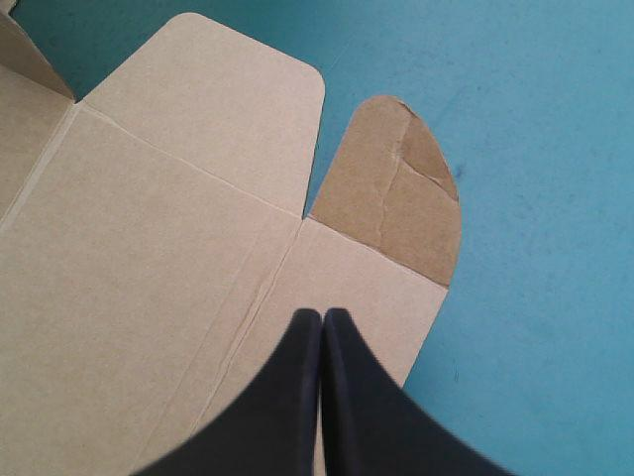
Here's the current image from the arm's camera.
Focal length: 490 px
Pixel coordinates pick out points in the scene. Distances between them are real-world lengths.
distance from pixel [547, 282] to pixel [77, 151] is roughly 32 cm
The z-distance from the camera to pixel [551, 151] is 31 cm.
The Euclidean distance from pixel [379, 314] to pixel [413, 153] measures 10 cm.
Along the camera's viewing axis, pixel [379, 314] is 30 cm out.
